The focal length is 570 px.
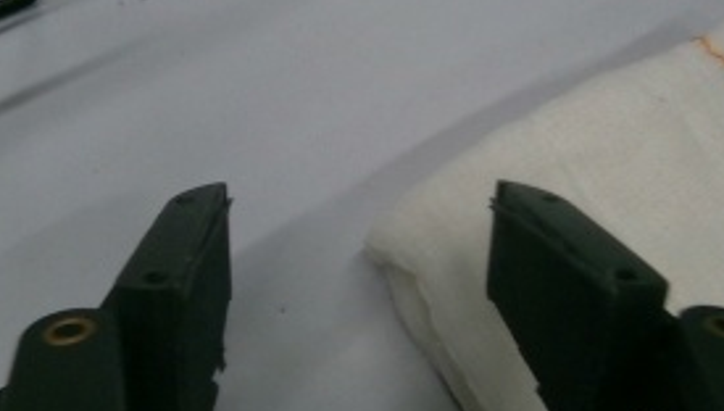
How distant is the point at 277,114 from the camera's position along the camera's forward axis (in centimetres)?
14.2

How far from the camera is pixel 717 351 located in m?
0.06

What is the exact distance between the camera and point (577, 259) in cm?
7.5

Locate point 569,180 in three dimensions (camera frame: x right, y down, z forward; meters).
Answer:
(0.046, -0.006, 0.133)

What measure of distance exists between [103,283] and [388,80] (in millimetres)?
87

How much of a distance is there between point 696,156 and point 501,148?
4.8cm

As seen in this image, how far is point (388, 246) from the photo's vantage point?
0.420 ft

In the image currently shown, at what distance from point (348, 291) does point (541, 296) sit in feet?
0.17

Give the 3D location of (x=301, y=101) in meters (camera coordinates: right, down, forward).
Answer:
(-0.016, -0.027, 0.145)

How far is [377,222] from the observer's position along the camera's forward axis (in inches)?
5.21

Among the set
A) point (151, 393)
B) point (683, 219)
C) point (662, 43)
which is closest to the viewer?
point (151, 393)

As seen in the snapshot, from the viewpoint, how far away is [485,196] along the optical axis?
127 millimetres

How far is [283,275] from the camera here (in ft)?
0.41

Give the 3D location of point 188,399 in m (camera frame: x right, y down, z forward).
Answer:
(-0.022, 0.024, 0.070)

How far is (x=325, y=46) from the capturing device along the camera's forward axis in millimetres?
154

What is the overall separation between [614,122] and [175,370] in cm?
11.8

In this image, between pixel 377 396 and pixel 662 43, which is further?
pixel 662 43

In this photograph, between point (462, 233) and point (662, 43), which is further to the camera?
point (662, 43)

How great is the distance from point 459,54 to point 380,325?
0.08m

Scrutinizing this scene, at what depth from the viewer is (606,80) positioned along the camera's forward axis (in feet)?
0.49

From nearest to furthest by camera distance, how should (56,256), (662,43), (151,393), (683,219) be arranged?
1. (151,393)
2. (56,256)
3. (683,219)
4. (662,43)

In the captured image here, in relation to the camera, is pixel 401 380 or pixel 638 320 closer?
pixel 638 320

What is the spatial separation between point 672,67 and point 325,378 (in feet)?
0.39
